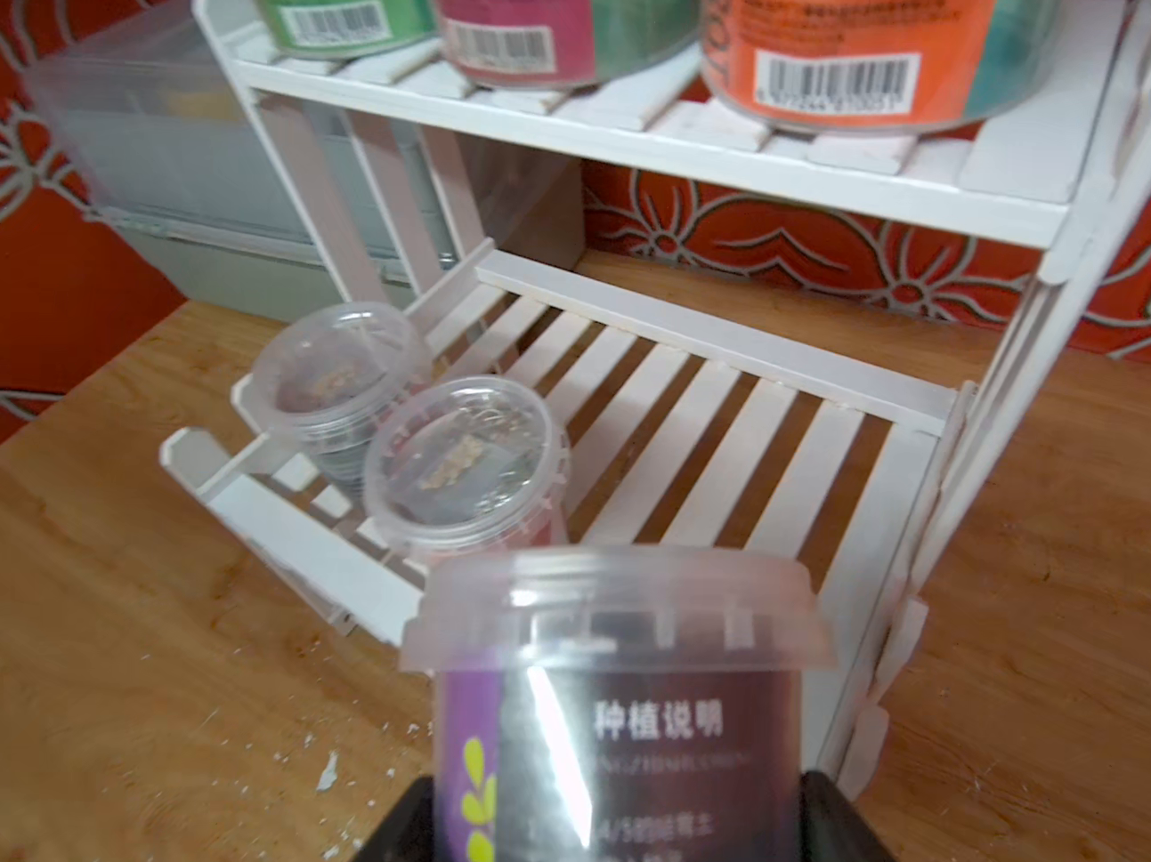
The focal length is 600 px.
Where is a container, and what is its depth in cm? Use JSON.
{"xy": [616, 664], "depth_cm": 6.9}
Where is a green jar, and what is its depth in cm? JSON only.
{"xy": [344, 0], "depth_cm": 18.6}
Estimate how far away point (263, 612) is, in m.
0.407
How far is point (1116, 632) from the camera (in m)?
0.335
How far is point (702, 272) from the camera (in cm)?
58.5
